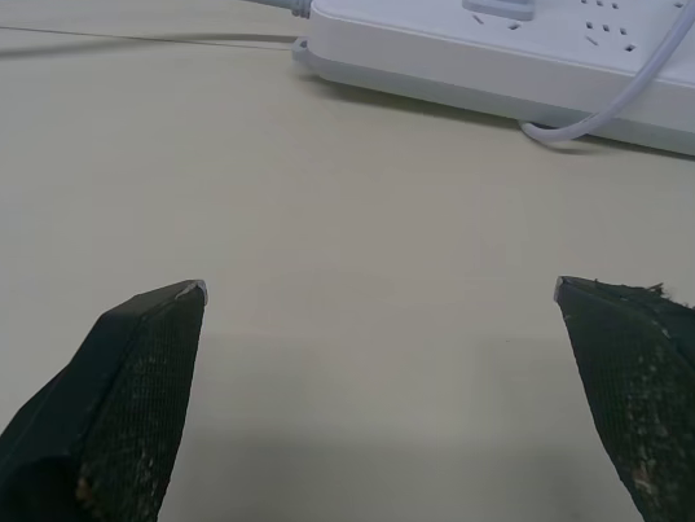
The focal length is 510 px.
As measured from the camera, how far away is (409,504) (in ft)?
0.327

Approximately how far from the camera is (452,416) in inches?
4.38

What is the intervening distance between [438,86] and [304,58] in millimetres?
56

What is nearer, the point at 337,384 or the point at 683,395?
the point at 683,395

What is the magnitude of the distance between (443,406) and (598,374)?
3.7cm

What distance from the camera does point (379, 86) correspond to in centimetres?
19.7

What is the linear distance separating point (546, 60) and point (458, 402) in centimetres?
13.0

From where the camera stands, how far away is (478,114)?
20.6cm

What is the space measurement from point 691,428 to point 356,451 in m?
0.060

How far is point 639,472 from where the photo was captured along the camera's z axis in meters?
0.075

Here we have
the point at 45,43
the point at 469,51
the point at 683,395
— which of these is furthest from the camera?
the point at 45,43

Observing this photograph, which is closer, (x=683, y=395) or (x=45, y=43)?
(x=683, y=395)

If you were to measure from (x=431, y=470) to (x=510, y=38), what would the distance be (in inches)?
6.10

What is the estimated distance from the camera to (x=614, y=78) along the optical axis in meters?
0.176

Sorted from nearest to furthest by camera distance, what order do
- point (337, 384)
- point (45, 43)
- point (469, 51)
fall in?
point (337, 384) → point (469, 51) → point (45, 43)

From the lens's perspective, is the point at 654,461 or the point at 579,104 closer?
the point at 654,461

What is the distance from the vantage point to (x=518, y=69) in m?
0.180

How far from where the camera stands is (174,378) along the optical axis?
0.084m

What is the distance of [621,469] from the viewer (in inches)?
3.11

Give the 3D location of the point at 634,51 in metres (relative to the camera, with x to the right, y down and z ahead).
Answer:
(0.106, -0.078, 0.187)

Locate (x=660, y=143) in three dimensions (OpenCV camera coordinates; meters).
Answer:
(0.117, -0.044, 0.190)

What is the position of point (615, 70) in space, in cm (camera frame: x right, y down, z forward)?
(9.3, -6.6, 17.6)
